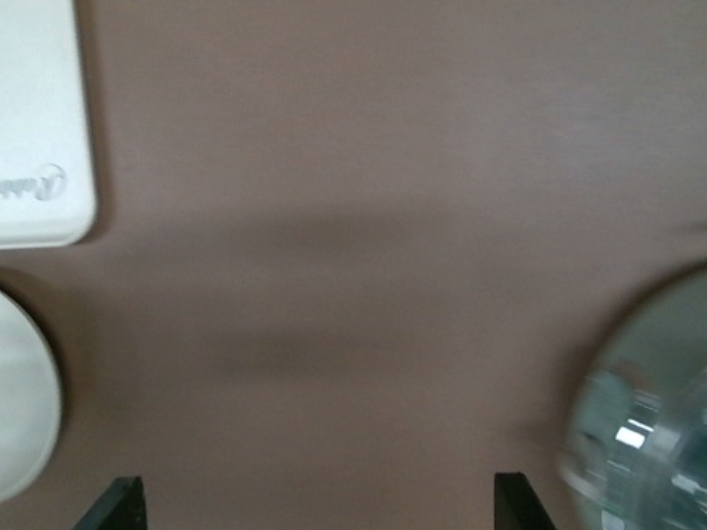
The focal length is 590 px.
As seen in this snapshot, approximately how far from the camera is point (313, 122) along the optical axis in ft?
1.37

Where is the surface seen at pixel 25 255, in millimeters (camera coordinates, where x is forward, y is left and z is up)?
(470, 261, 7)

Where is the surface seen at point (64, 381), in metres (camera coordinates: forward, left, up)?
(0.481, 0.235, -0.095)

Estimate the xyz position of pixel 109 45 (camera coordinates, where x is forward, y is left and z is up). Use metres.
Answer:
(0.433, 0.179, 0.161)

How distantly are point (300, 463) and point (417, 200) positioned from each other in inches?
8.71

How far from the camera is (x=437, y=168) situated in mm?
409

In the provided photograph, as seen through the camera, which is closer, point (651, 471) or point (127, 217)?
point (651, 471)

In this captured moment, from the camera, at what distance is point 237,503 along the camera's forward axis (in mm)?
472

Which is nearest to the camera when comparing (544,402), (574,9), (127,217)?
(574,9)

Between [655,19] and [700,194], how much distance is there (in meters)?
0.12

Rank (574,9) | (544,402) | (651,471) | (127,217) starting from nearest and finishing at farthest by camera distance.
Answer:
1. (651,471)
2. (574,9)
3. (544,402)
4. (127,217)

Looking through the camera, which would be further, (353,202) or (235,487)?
(235,487)

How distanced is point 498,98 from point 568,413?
22.6cm

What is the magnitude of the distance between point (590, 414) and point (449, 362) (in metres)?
0.11

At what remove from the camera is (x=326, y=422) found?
449mm

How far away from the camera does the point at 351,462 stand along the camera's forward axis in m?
0.45

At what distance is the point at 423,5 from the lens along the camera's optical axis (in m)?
0.40

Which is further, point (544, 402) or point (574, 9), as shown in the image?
point (544, 402)

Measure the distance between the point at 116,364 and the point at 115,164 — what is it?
157 millimetres

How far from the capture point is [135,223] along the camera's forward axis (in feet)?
1.48

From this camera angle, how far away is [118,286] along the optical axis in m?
0.46

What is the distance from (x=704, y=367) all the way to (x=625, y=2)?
0.24 metres

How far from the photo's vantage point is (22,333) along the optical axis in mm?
467
